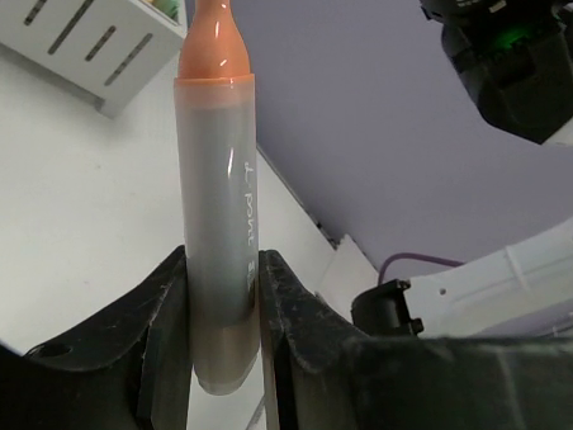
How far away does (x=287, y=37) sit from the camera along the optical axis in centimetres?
74.4

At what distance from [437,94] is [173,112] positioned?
371 millimetres

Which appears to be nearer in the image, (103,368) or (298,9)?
(103,368)

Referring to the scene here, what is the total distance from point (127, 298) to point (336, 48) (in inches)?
27.15

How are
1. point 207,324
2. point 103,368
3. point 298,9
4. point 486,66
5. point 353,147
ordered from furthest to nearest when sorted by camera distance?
point 353,147 → point 298,9 → point 486,66 → point 207,324 → point 103,368

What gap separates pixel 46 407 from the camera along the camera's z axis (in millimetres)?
47

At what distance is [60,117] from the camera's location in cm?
46.5

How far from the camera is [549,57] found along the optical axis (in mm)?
238

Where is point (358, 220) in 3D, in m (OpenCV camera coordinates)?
(0.115, 0.008, 0.821)

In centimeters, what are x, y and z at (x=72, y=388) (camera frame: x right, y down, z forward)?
(-2.2, 1.8, 4.9)

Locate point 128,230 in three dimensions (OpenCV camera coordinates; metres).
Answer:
(-0.150, 0.014, 0.462)

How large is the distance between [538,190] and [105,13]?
1.997ft

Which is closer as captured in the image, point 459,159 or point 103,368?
point 103,368

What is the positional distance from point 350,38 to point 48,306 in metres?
0.552

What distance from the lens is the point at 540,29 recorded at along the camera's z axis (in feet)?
0.766

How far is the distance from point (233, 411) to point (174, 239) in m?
0.176

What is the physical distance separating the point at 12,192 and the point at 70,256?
0.230 feet

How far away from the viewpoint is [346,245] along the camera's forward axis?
0.806 m

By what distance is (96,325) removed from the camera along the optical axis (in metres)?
0.086

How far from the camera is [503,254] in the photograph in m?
0.460

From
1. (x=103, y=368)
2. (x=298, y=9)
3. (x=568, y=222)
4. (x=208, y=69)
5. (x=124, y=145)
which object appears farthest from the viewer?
(x=298, y=9)

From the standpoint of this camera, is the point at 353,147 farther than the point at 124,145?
Yes

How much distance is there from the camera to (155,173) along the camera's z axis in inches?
21.04
